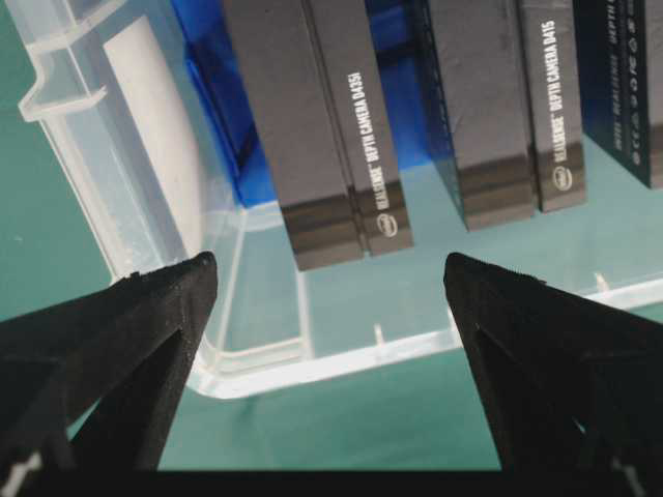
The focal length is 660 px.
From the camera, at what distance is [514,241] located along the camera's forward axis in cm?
29.2

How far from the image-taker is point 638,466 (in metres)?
0.08

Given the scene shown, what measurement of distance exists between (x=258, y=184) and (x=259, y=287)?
2.94 inches

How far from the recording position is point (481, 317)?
13.5 centimetres

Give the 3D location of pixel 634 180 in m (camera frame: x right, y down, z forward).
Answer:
(0.149, -0.030, 0.312)

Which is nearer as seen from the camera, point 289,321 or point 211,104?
point 289,321

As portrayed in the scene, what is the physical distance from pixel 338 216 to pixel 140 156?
0.09 metres

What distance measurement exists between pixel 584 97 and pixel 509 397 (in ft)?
0.82

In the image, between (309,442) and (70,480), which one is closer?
(70,480)

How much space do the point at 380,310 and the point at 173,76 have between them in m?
0.14

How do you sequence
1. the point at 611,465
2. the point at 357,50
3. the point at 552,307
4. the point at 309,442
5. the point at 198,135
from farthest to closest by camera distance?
the point at 309,442, the point at 198,135, the point at 357,50, the point at 552,307, the point at 611,465

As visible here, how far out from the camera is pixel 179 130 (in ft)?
0.96

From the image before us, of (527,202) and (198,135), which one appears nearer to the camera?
(527,202)

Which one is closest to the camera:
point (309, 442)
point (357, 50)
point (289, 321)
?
point (357, 50)

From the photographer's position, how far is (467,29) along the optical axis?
0.827 ft

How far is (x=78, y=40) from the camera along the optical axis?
22.5cm

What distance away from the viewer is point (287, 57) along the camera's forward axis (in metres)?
0.26

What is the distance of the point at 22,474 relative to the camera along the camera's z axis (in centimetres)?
8.7

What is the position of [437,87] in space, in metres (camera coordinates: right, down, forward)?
(0.049, -0.065, 0.273)

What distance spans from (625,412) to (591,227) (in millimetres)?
219

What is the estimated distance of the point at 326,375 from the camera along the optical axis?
0.26 metres

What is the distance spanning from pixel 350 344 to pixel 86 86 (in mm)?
137

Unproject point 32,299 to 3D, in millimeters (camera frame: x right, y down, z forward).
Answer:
(-186, 36, 425)
